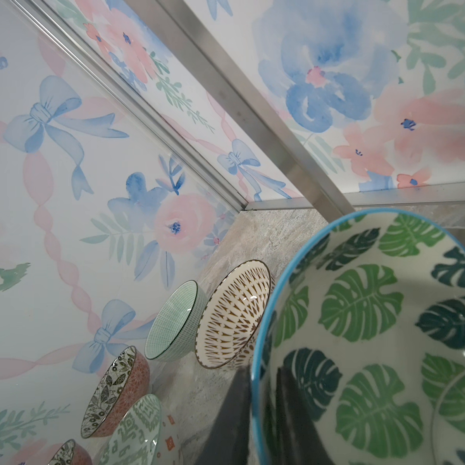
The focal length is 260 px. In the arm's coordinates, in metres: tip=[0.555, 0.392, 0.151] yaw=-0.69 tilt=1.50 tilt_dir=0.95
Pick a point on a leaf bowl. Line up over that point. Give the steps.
Leaf bowl: at (379, 318)
Where the gripper would land: (345, 438)
Gap right in the picture ≈ 0.037 m
Gap up in the picture ≈ 0.038 m
Picture right, in the arm's axes = (cos(yaw), sin(yaw)) = (cos(-0.69), sin(-0.69)) = (0.771, -0.637)
Picture up, in the arm's axes = (-sin(yaw), cos(yaw)) = (0.637, 0.771)
Move = gap right × picture right + gap up × picture up = 0.037 × (0.771, -0.637) + 0.038 × (0.637, 0.771) = (0.053, 0.006) m
Target = tip + move = (0.555, 0.392) + (0.053, 0.006) = (0.608, 0.398) m
Length of the move = √(0.053² + 0.006²) = 0.053 m
Lined up already (within 0.02 m)? 0.053 ≥ 0.02, so no
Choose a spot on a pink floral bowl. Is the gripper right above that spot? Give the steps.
Pink floral bowl: at (131, 380)
Where the gripper would land: (345, 438)
Gap right in the picture ≈ -0.310 m
Gap up in the picture ≈ 0.151 m
Picture right, in the arm's axes = (cos(yaw), sin(yaw)) = (cos(-0.69), sin(-0.69)) = (0.771, -0.637)
Picture up, in the arm's axes = (-sin(yaw), cos(yaw)) = (0.637, 0.771)
Move = gap right × picture right + gap up × picture up = -0.310 × (0.771, -0.637) + 0.151 × (0.637, 0.771) = (-0.143, 0.314) m
Target = tip + move = (0.555, 0.392) + (-0.143, 0.314) = (0.412, 0.706) m
Length of the move = √((-0.143)² + 0.314²) = 0.345 m
Lined up (within 0.02 m)? 0.345 ≥ 0.02, so no
